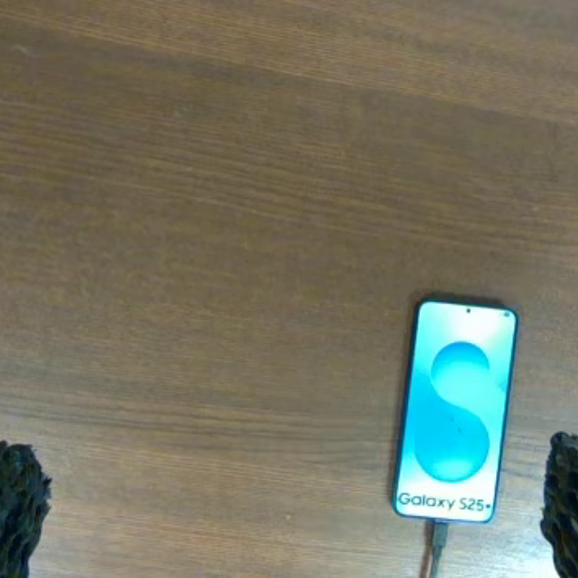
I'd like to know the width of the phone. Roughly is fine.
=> 0.07 m.
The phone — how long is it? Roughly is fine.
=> 0.16 m.
